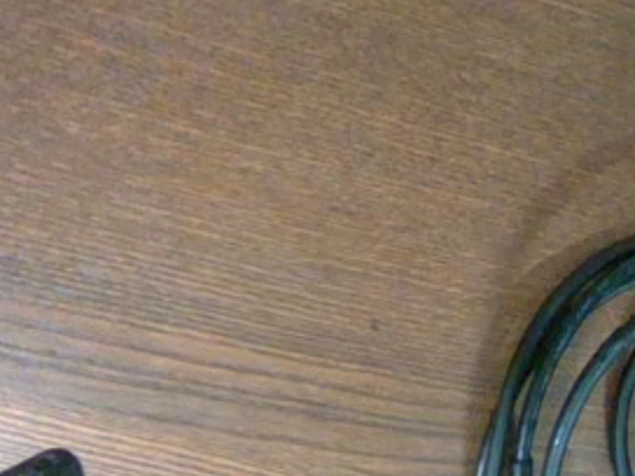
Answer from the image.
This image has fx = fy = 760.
point (x=117, y=467) observed depth ... 26.8 cm.
measured depth of point (x=388, y=362) ... 25.6 cm.
point (x=365, y=73) distance from viewpoint ... 25.5 cm.
line length point (x=73, y=110) to point (x=117, y=467) ... 11.9 cm.
true distance point (x=388, y=362) to point (x=47, y=106) ... 14.0 cm.
